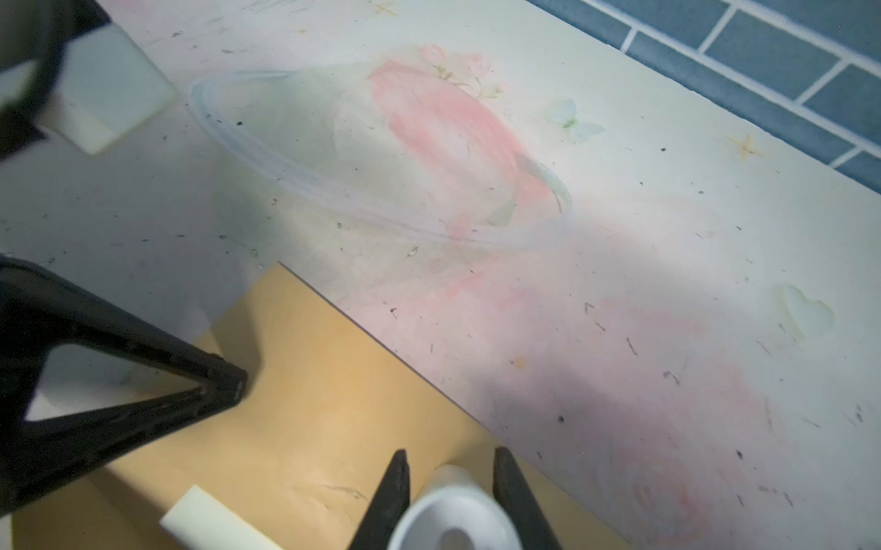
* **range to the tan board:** 0.147 meters
